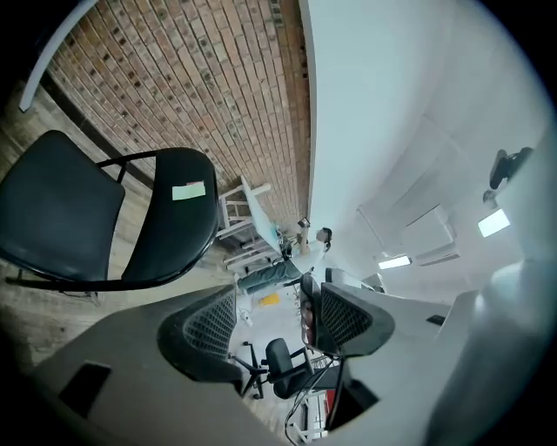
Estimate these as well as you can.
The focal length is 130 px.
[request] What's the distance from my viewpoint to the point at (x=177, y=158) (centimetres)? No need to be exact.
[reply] Around 30 centimetres
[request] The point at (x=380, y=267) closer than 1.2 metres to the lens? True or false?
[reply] False
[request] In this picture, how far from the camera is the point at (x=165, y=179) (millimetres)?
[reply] Around 259 millimetres
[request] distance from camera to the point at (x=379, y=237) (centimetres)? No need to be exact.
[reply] Around 257 centimetres
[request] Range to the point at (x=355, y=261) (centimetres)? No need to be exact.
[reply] Around 361 centimetres
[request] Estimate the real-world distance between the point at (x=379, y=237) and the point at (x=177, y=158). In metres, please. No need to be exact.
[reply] Around 3.48 metres
